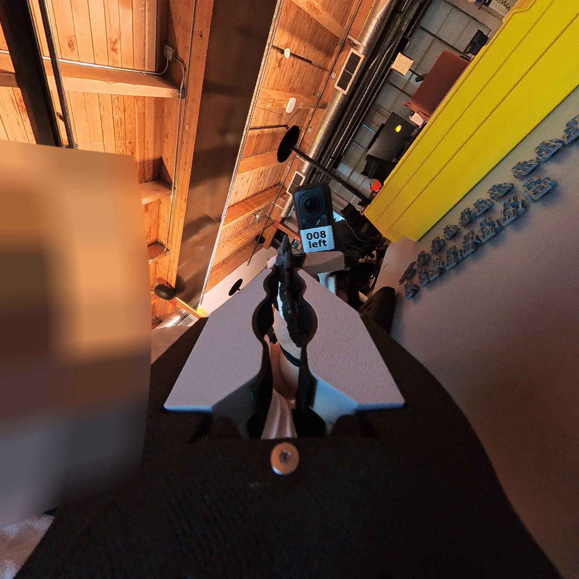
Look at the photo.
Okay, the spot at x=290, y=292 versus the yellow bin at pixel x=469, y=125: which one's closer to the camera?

spot at x=290, y=292

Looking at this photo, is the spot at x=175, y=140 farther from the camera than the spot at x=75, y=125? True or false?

true

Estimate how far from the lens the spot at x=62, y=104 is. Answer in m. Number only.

1.746

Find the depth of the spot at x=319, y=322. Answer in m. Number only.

0.092

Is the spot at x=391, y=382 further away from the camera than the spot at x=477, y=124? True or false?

false

